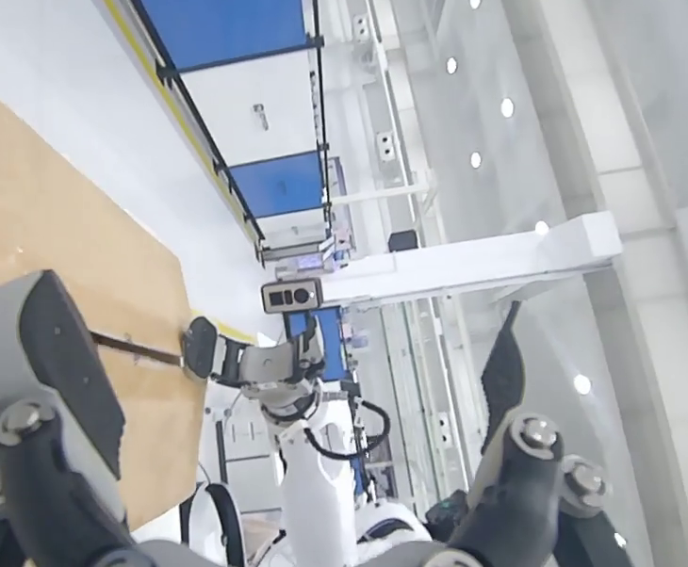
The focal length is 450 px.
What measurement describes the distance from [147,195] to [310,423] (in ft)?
7.709

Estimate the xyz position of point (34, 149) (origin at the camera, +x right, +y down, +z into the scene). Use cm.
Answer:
(-17.6, -7.7, 23.5)

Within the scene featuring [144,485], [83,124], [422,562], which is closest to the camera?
[422,562]

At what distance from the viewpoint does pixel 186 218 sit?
315.6 cm

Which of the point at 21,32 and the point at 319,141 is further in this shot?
the point at 319,141

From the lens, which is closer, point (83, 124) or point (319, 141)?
point (83, 124)

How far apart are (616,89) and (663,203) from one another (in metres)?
1.280

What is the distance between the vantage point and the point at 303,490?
510 mm

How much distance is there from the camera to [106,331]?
279mm

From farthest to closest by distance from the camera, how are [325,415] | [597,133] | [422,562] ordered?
[597,133] > [325,415] > [422,562]

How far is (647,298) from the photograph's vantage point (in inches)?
183.25

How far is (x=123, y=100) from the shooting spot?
90.26 inches

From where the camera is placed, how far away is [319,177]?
15.236 feet

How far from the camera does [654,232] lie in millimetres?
4737

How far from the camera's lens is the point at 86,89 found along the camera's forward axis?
6.195 feet

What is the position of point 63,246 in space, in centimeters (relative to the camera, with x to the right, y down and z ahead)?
(-16.4, -2.2, 24.6)

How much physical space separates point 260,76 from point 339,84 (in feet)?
11.782

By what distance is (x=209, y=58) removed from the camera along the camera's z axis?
2.895m

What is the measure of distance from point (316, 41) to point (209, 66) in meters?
0.734

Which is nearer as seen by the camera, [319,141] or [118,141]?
[118,141]

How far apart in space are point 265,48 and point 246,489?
301.7 centimetres

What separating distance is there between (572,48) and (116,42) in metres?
4.683

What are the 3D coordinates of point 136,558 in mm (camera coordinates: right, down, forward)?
(-29, 39, 59)
